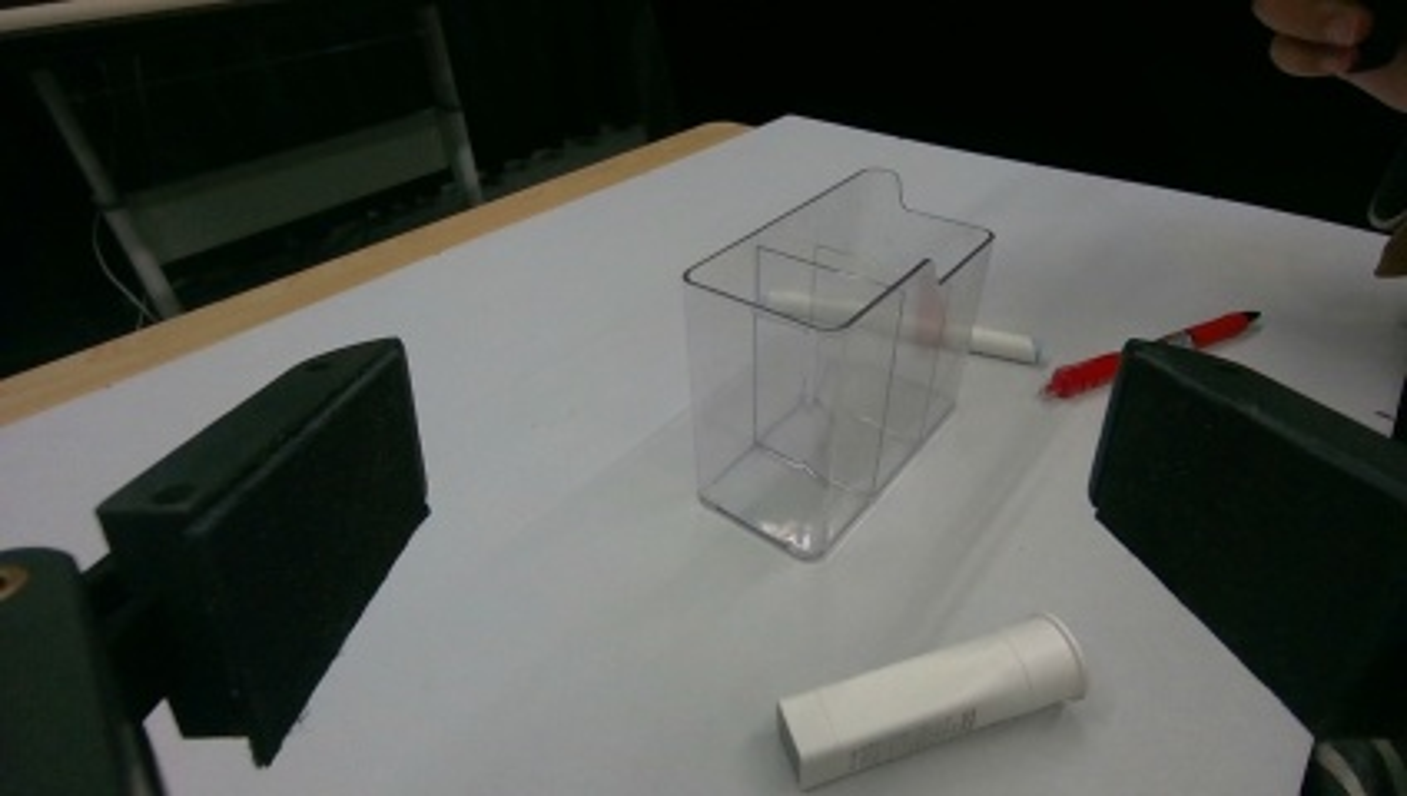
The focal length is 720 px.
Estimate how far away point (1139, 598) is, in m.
0.250
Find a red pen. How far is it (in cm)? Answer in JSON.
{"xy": [1086, 373], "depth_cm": 34.3}
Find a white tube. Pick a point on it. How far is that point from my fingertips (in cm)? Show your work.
Where the fingertips would meet: pixel (767, 411), depth: about 11.2 cm
White tube: pixel (917, 704), depth: about 20.3 cm
Ahead = object depth - fingertip depth = 20.3 - 11.2 = 9.1 cm
Right of the fingertips: about 5.1 cm
Down from the fingertips: about 8.5 cm
Distance = sqrt(ahead^2 + right^2 + down^2) = sqrt(9.1^2 + 5.1^2 + 8.5^2) = 13.5 cm
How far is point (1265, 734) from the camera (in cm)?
20.9
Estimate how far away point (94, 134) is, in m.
1.555
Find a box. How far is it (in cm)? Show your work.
Position in the image: (834, 303)
Edge pixels: (716, 510), (902, 204)
Apparent size = sqrt((902 - 716)^2 + (510 - 204)^2) = 358 px
True size: about 15.5 cm
Distance from the camera = focal length * true size / apparent size = 720 * 15.5 / 358 = 31.2 cm
